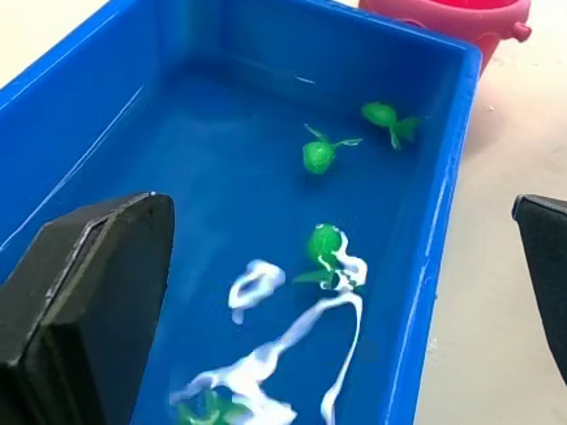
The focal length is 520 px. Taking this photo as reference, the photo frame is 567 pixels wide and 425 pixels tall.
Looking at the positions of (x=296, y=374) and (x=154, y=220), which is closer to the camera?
(x=154, y=220)

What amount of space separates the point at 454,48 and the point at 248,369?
0.652ft

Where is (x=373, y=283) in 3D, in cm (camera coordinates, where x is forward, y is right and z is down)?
(22.6, 4.0, 3.2)

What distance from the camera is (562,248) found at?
8.0 centimetres

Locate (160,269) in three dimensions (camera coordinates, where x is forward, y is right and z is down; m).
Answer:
(0.093, -0.022, 0.010)

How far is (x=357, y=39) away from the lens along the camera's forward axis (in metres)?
0.289

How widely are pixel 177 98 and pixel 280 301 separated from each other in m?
0.153

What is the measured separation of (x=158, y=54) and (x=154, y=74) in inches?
0.46

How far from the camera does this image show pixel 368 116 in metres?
0.304

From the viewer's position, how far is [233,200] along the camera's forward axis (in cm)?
26.1

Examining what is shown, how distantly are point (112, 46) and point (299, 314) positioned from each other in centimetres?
15.3

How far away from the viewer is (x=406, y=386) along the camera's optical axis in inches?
4.54

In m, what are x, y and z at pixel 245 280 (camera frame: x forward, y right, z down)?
(0.224, -0.016, 0.030)

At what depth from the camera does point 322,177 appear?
0.911ft

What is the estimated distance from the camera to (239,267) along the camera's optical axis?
228 millimetres

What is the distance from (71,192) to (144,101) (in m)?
0.076

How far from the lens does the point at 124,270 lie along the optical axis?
0.235 feet

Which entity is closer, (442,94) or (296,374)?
(296,374)

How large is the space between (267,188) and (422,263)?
132mm

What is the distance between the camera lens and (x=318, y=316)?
21.4 centimetres

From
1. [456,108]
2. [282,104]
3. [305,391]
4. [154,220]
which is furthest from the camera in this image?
[282,104]

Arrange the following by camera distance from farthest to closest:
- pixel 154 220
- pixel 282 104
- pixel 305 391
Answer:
pixel 282 104 > pixel 305 391 > pixel 154 220
